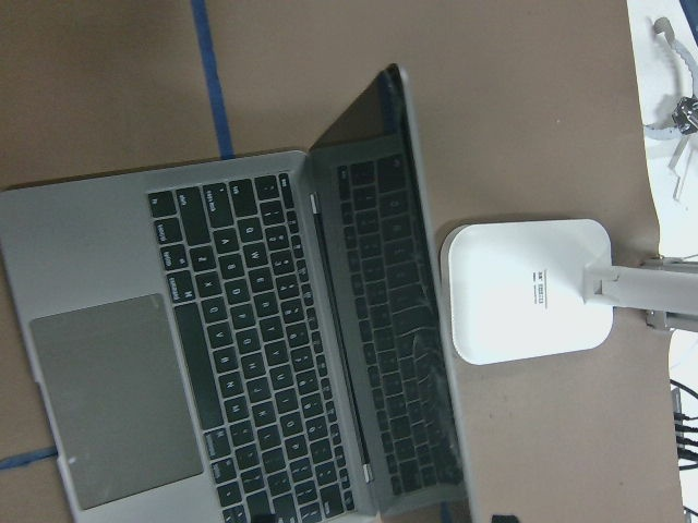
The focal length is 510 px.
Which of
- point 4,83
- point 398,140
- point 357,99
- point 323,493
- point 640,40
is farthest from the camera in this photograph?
point 640,40

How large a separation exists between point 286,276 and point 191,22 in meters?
0.196

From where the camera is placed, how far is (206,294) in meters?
0.372

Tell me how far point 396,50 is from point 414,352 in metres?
0.276

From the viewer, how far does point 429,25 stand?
0.424 metres

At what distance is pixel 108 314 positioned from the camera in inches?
13.84

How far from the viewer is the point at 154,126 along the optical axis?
359 mm

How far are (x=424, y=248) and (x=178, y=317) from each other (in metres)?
0.227

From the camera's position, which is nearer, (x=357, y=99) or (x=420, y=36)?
(x=357, y=99)

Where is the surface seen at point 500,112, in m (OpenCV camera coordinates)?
(0.133, -0.134, 0.449)

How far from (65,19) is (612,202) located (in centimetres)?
48.4

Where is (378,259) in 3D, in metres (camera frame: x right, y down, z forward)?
(0.016, -0.002, 0.273)

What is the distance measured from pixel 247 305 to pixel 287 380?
0.067 m

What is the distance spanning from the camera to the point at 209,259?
37.2 centimetres

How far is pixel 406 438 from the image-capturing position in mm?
292

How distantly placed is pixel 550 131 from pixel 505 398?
0.815 ft

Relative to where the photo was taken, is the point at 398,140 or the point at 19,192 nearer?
the point at 398,140

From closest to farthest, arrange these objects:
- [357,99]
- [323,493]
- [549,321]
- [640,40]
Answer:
1. [357,99]
2. [323,493]
3. [549,321]
4. [640,40]

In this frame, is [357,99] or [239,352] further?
[239,352]

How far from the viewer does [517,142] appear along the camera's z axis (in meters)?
0.456

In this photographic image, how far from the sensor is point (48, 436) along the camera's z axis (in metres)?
0.345

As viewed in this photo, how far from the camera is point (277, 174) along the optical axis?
1.269ft

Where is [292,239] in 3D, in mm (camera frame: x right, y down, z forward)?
(-44, -20, 391)
